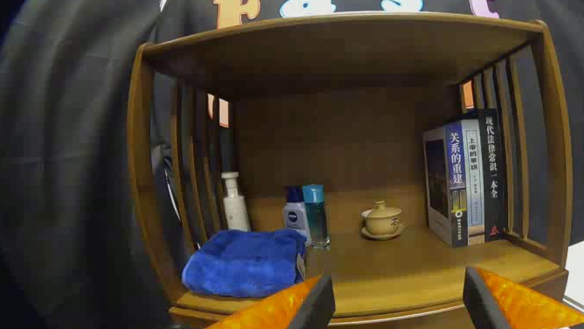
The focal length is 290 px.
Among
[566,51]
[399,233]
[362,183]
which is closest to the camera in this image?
[399,233]

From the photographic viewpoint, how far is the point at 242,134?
69.9cm

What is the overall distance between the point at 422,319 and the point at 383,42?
418 millimetres

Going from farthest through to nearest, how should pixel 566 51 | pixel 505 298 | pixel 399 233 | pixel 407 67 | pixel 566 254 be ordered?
1. pixel 566 51
2. pixel 399 233
3. pixel 407 67
4. pixel 566 254
5. pixel 505 298

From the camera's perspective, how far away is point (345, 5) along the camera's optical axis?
105.8 centimetres

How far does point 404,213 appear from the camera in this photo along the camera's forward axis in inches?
24.63

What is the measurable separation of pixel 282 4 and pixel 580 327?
1394 mm

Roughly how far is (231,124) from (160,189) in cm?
70.3

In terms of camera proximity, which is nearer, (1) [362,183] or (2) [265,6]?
(1) [362,183]

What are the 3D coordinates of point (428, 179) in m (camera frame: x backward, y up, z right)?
(-0.565, -0.038, 0.291)

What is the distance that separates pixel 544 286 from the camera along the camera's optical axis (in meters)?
0.227

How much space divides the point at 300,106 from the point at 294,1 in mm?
802

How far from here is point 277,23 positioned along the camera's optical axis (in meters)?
0.308

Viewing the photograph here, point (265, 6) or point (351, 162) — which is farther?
point (265, 6)

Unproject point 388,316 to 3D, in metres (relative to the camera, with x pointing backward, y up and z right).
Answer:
(-0.276, -0.205, 0.095)

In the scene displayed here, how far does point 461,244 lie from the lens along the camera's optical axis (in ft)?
1.375

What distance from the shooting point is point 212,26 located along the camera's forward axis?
3.828ft

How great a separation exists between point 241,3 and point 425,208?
126.8 cm

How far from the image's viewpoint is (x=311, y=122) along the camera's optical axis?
2.185 feet

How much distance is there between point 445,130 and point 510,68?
0.172m

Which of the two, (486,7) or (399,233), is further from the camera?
(486,7)

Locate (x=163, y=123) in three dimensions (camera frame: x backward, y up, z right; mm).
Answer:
(-1220, 203, -615)

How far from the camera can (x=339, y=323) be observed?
283 mm
